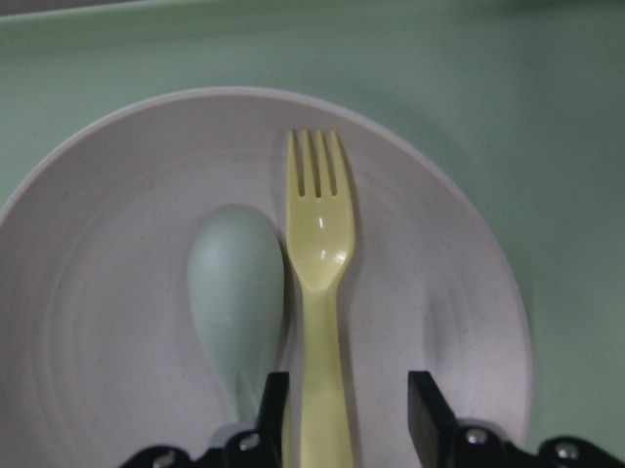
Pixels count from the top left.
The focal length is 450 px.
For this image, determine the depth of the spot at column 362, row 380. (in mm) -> 178 mm.
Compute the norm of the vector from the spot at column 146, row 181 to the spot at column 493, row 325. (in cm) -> 13.7 cm.
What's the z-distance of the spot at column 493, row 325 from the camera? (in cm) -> 16.3 cm.
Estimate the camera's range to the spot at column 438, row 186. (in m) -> 0.155 m.
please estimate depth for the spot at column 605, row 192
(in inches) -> 6.7 in.
